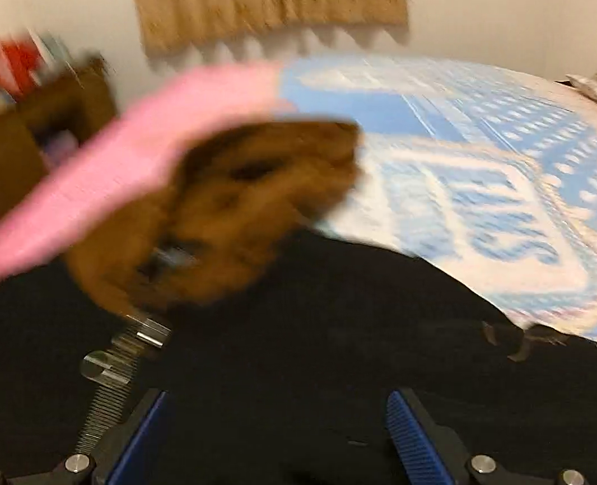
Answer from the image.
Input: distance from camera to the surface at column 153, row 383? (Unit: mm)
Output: about 170 mm
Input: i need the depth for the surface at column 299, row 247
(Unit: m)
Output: about 0.242 m
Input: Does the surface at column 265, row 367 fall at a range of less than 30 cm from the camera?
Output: yep
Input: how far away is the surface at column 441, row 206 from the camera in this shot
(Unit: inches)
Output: about 11.7 in
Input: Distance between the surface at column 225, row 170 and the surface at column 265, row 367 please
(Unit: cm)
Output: about 19.6 cm
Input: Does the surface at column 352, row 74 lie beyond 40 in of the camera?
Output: nope
